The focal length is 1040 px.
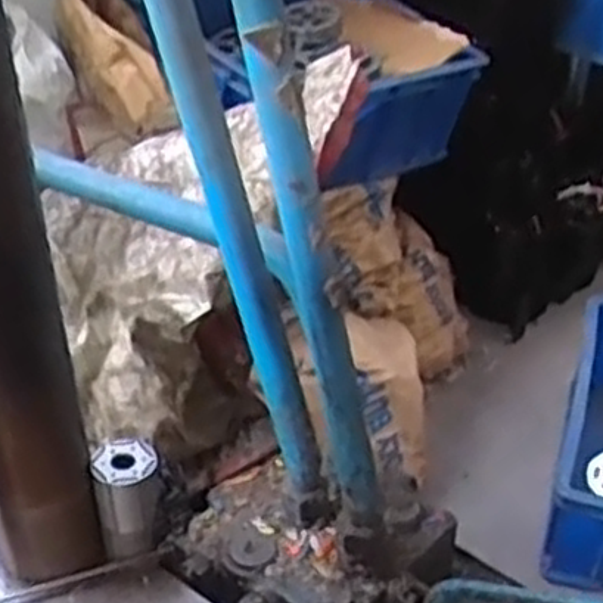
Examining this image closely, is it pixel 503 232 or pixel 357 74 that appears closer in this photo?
pixel 357 74

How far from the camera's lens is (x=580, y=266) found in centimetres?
167.9

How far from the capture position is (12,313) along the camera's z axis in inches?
20.29

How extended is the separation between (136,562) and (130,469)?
67mm

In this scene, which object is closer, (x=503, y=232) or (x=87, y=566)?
(x=87, y=566)

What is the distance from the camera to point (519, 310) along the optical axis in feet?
5.25

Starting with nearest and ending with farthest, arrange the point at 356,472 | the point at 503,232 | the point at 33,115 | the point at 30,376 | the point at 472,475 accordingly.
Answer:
the point at 30,376
the point at 356,472
the point at 33,115
the point at 472,475
the point at 503,232

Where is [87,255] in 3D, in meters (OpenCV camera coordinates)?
(-0.172, -0.035, 0.859)

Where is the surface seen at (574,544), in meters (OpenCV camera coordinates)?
(0.308, 0.273, 1.132)

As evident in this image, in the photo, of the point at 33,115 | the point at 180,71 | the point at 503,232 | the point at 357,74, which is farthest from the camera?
the point at 503,232

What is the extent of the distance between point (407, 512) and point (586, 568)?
0.46 m

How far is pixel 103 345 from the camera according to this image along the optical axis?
826mm

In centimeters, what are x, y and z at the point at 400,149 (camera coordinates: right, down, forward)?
(12.8, -19.2, 136.7)

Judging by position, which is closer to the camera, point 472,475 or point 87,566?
point 87,566

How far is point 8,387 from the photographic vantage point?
0.54 metres

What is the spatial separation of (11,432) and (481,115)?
1131mm

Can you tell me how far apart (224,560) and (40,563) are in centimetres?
16.6

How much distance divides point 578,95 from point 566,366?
1.454 feet

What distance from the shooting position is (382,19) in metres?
1.41

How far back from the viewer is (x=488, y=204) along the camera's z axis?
5.181 feet

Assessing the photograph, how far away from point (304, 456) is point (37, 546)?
206 mm

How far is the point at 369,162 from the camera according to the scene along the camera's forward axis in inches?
52.34

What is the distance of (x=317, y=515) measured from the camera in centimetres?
74.5
